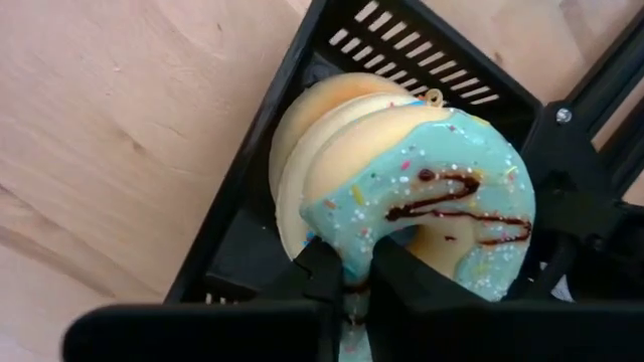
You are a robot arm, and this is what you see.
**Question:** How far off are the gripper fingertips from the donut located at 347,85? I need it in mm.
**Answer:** The fingertips are 61 millimeters from the donut located at 347,85.

